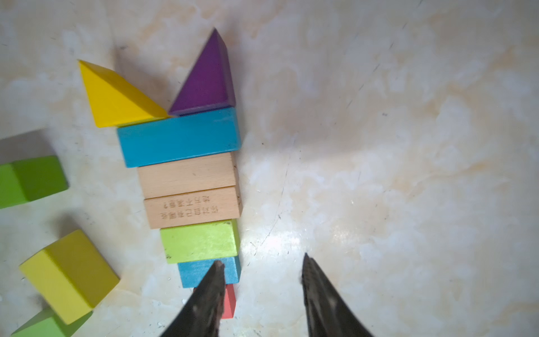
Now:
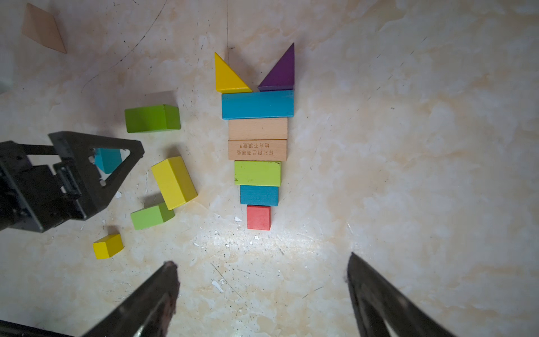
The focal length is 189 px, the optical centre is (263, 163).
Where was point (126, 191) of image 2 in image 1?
[8, 291]
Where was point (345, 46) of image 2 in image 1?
[303, 25]
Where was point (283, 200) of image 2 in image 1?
[247, 267]
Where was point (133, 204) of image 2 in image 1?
[25, 306]
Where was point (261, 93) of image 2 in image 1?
[180, 120]
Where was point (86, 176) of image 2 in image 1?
out of view
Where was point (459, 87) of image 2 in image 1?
[474, 72]
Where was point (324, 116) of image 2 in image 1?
[288, 139]
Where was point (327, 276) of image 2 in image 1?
out of view
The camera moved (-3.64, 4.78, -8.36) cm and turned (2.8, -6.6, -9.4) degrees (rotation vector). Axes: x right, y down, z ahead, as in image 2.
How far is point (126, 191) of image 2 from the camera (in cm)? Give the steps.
Same point in image 1: (8, 291)
Lens distortion: small, but non-square pixels can throw off triangulation
Estimated depth ≈ 29.9 cm
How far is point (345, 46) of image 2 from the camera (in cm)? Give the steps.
Same point in image 1: (303, 25)
Lens distortion: small, but non-square pixels can throw off triangulation
Estimated depth ≈ 21.9 cm
